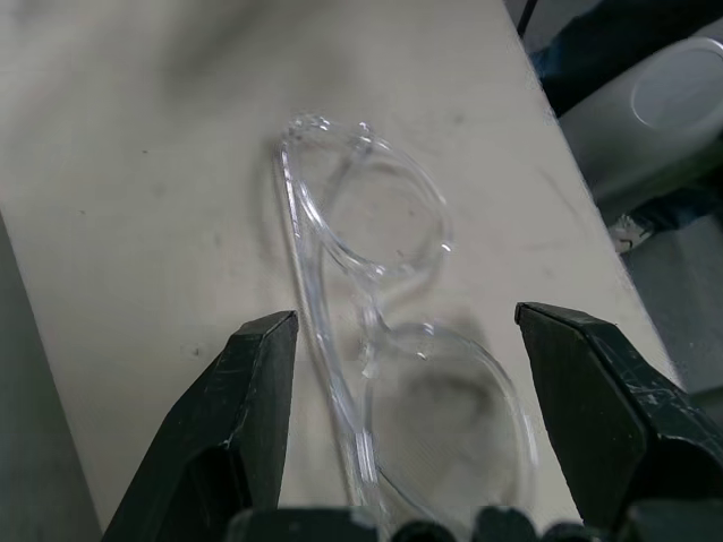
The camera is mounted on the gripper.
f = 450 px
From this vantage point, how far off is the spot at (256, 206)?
12.8 cm
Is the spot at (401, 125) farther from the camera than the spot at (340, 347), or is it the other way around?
The spot at (401, 125)
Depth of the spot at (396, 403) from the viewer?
11.1 cm
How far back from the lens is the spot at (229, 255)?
12.2 cm
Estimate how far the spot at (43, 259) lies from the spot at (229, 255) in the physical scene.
4.9 cm
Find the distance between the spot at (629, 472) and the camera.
6.4 cm
